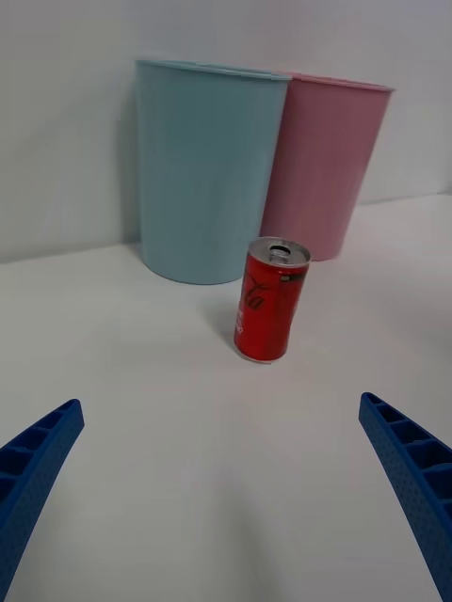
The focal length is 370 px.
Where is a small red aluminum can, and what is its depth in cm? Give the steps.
Location: (271, 301)
Opposite edges: (258, 361), (282, 239)
Size in pixels = sqrt((282 - 258)**2 + (361 - 239)**2) = 124 px
Physical size ~ 10.9 cm
Depth = focal length * physical size / size in pixels = 370 * 10.9 / 124 = 32.5 cm
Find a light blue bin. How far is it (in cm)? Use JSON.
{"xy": [205, 170], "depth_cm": 36.8}
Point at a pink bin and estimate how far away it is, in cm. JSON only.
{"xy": [325, 165], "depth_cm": 45.0}
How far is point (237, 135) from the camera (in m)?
0.354
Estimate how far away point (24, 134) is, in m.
0.393
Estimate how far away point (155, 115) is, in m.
0.354
